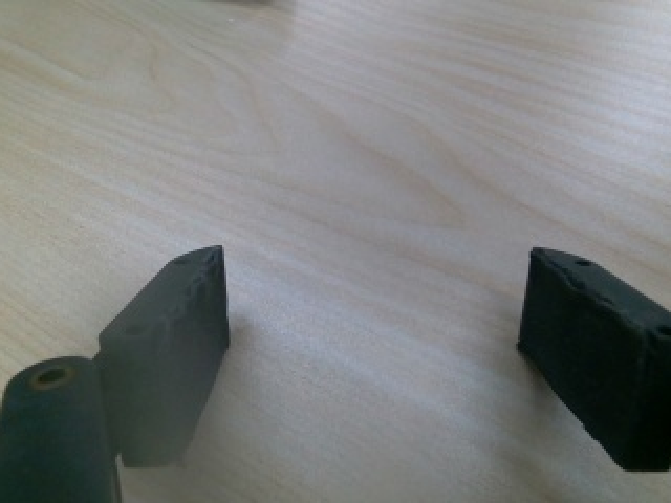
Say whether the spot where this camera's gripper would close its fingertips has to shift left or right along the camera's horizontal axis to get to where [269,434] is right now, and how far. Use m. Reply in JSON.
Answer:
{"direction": "left", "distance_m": 0.023}

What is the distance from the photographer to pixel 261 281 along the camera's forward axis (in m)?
0.11

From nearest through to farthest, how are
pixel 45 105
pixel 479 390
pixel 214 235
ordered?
pixel 479 390
pixel 214 235
pixel 45 105

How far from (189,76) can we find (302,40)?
0.04 metres

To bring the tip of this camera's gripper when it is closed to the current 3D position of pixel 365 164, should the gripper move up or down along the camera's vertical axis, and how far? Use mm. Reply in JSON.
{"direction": "up", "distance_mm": 32}

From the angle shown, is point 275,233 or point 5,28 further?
point 5,28

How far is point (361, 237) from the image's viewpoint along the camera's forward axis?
0.12 metres

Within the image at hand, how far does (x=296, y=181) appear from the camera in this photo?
0.13 meters

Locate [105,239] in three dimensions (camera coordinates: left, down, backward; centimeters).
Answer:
(6.1, -0.3, -12.0)

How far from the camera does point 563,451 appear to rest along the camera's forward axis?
94mm

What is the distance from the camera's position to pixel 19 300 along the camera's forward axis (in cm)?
11.2

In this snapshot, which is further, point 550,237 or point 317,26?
point 317,26

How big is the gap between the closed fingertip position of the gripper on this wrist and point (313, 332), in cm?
1.9

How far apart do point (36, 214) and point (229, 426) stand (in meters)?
0.08

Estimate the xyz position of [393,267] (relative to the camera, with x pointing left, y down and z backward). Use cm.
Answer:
(-1.5, 0.4, -11.6)

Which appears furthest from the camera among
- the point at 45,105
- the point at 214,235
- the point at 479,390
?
the point at 45,105

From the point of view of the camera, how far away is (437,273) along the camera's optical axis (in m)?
0.12

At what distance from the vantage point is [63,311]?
0.362 feet

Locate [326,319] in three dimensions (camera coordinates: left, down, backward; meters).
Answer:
(0.002, 0.016, -0.109)

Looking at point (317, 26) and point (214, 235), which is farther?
point (317, 26)

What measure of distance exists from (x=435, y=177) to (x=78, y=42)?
13.5 cm

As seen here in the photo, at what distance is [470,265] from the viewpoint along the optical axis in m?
0.12

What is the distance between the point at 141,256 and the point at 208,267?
45mm

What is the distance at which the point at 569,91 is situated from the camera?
0.15 metres

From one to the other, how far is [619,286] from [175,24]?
0.17 meters

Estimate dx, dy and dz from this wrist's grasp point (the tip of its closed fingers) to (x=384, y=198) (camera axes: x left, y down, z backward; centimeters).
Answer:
(-0.5, -2.1, -1.4)
